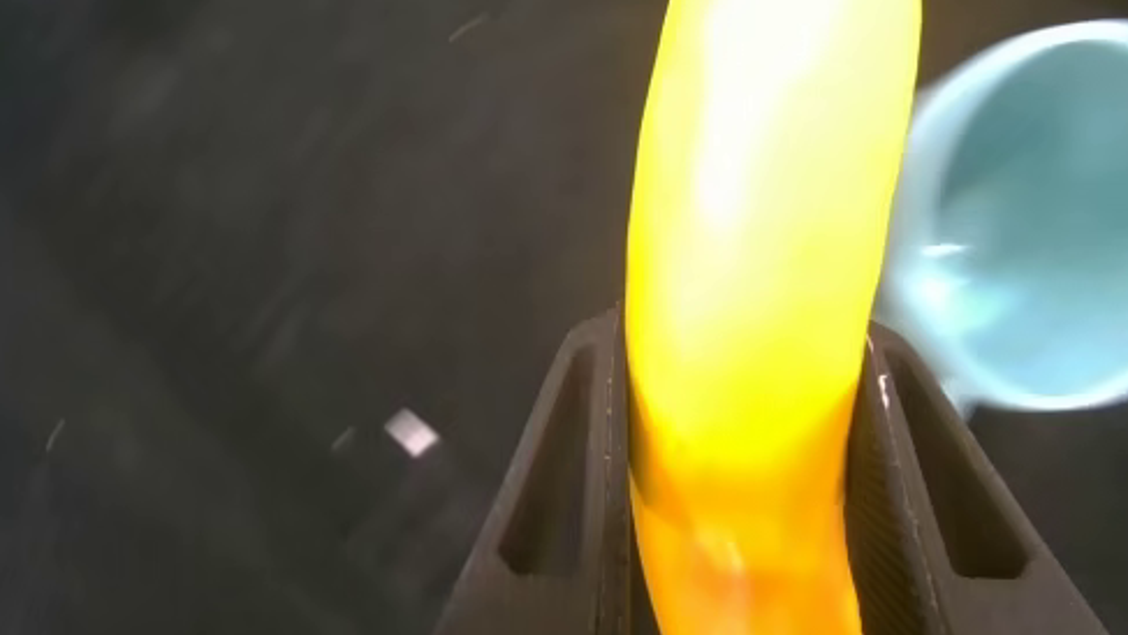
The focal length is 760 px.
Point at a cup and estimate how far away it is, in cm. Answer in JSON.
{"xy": [1085, 207], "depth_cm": 17.3}
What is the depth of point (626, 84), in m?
0.225
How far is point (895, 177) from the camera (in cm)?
8.9
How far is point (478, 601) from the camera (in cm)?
7.6
